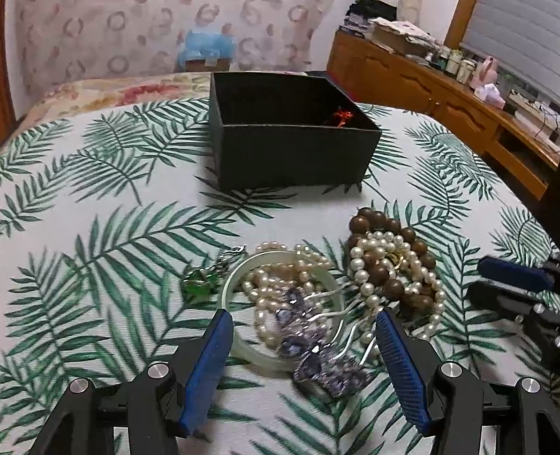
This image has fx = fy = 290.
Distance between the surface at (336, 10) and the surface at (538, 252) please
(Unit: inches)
The surface at (336, 10) and the surface at (538, 252) are 91.1 inches apart.
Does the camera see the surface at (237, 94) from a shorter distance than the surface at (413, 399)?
nope
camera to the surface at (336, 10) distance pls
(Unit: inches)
From where the picture was taken, the surface at (336, 10) is about 69.5 inches away.
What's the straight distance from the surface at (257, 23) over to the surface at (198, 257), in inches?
Measured point to point, the surface at (257, 23) and the surface at (198, 257) are 83.8 inches apart.
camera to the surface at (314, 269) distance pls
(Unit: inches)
The surface at (314, 269) has a depth from the camera of 6.5 inches.
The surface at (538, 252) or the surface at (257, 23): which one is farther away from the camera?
In this photo, of the surface at (538, 252) and the surface at (257, 23), the more distant one is the surface at (257, 23).
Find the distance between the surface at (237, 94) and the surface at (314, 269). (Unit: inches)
The real-world distance between the surface at (237, 94) and the surface at (314, 269) is approximately 8.3 inches.
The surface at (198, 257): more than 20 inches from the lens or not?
nope
